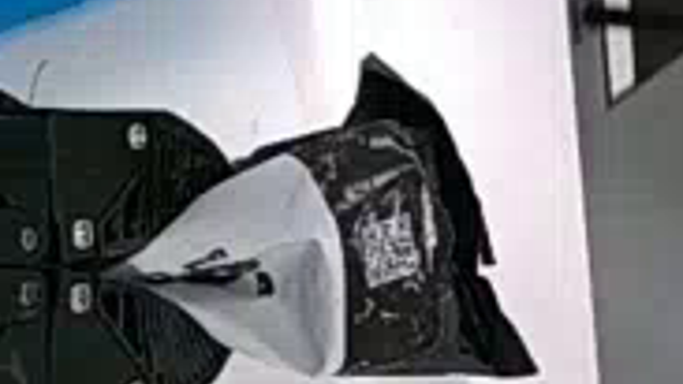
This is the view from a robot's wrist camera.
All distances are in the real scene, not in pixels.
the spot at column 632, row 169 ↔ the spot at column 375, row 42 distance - 1.80 metres
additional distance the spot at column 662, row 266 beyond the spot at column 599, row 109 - 0.39 metres
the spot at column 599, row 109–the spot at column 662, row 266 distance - 0.66 metres
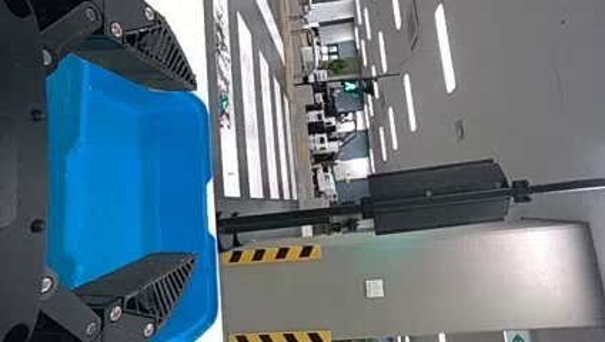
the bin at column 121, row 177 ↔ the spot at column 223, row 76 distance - 2.73 metres
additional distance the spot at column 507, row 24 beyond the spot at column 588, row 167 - 0.75 metres
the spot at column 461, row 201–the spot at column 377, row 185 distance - 0.43 metres
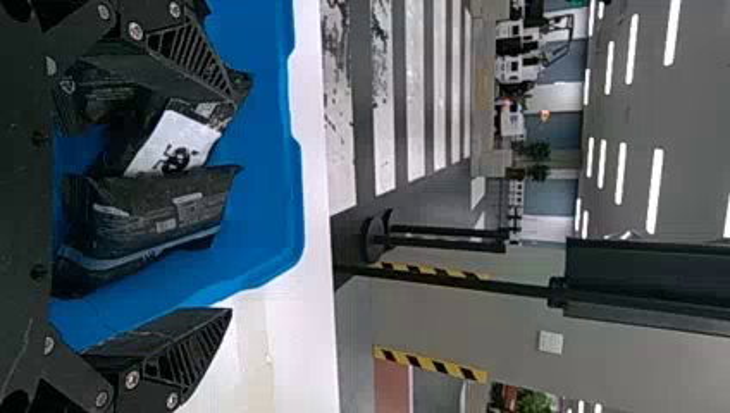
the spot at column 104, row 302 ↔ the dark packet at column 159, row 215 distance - 0.06 metres
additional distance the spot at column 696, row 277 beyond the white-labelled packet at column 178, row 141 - 1.03 metres
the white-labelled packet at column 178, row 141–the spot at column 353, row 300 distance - 2.23 metres
